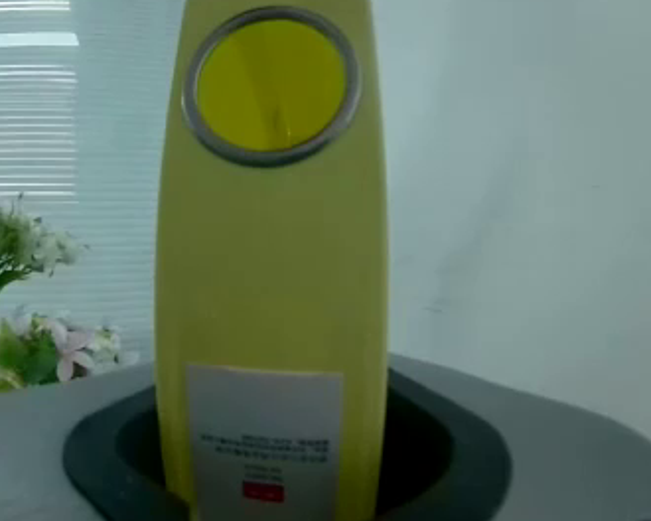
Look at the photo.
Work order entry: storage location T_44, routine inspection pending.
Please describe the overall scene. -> A tall yellow object with a grey-rimmed round window near its top and a pale label near its bottom rises from a dark recess in a grey surface. White and pink flowers with green leaves are visible at the left, in front of window blinds. A plain pale wall fills the background on the right.
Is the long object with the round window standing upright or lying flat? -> It is standing upright.
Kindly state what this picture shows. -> The picture shows a tall yellow object with a round yellow window, set in a dark opening in a grey surface, with flowers and blinds to the left.
For this image, is pixel <498, 196> less than 80 cm away from the camera? Reply YES or NO. -> YES
Find the distance between pixel <273, 26> and the camera. Answer in a sentence. -> It's about 5.7 cm away.
Is the point at <271, 198> less than 10 cm from the camera? Reply YES or NO. -> YES
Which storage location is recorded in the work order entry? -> The recorded storage location is T_44.
